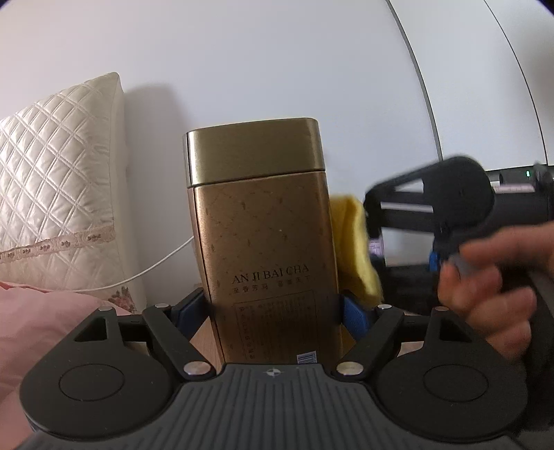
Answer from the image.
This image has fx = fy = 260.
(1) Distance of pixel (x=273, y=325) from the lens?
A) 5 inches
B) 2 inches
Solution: A) 5 inches
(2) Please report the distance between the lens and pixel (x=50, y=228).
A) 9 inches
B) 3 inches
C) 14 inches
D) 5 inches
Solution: C) 14 inches
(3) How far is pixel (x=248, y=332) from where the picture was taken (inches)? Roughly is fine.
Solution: 5 inches
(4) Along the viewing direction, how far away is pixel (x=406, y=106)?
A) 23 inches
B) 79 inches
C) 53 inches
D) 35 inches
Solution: A) 23 inches
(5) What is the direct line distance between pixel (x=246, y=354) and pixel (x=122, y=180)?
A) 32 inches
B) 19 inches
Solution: B) 19 inches
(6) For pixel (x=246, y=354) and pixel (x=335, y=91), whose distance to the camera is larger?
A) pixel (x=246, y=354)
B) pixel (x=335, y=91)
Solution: B) pixel (x=335, y=91)
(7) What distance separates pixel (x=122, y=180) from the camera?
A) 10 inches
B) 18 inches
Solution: B) 18 inches
